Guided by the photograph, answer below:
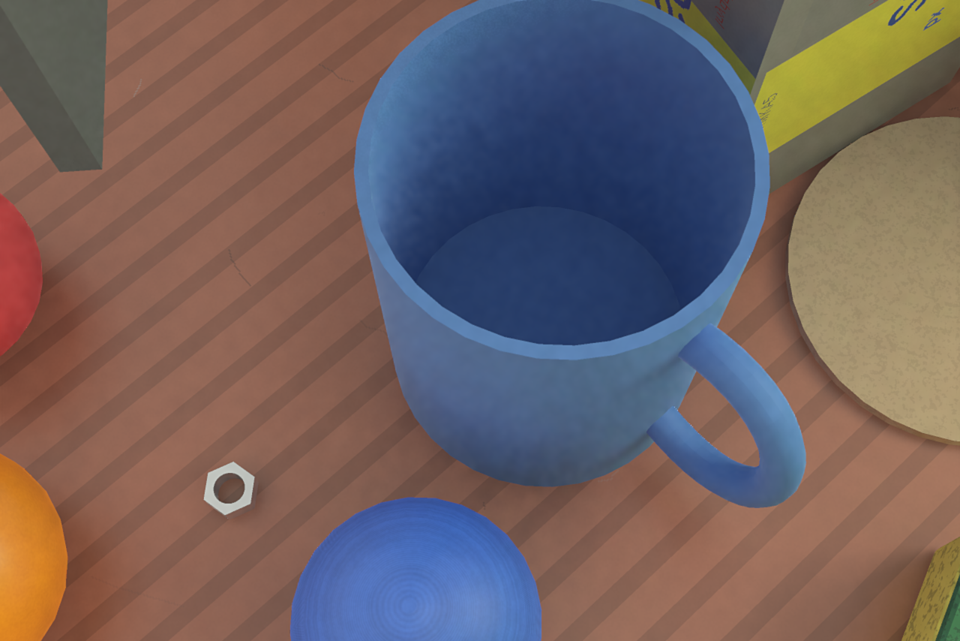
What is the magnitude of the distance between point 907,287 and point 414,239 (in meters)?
0.14

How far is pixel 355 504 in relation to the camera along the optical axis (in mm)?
362

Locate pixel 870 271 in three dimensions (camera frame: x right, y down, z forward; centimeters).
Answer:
(11.3, -1.4, 38.0)

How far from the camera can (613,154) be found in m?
0.35

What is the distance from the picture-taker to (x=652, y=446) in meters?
0.37

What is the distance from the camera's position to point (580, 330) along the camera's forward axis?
1.228 feet

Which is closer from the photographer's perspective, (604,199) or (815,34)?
(815,34)

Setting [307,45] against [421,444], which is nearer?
[421,444]

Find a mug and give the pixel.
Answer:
(570, 240)

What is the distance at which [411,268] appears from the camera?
1.204ft

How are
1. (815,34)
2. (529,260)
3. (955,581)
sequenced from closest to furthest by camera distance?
(815,34)
(955,581)
(529,260)

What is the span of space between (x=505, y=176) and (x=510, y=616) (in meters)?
0.13

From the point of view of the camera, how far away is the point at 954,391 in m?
0.37

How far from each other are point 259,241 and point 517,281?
7.8 centimetres

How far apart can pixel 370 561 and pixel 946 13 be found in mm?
204

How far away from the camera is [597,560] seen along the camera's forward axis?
356mm

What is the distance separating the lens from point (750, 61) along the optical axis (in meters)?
0.30

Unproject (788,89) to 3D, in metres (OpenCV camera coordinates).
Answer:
(0.076, -0.056, 0.322)
